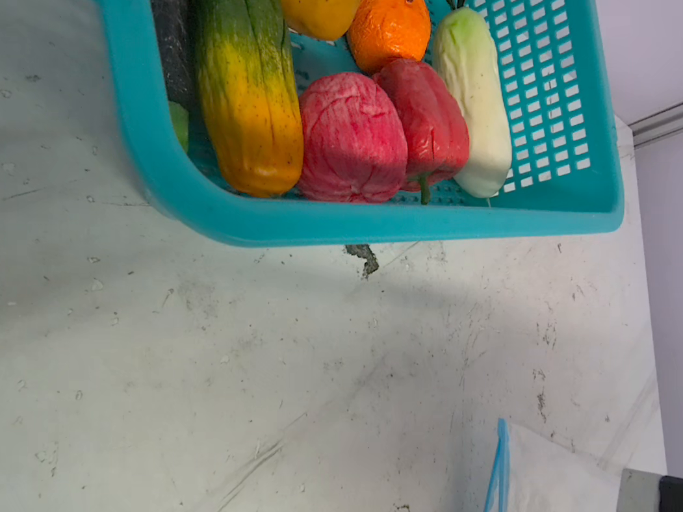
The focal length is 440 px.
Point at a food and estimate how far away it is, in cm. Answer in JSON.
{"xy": [245, 77], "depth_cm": 20.1}
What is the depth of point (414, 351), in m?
0.324
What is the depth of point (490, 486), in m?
0.361
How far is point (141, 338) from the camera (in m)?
0.207
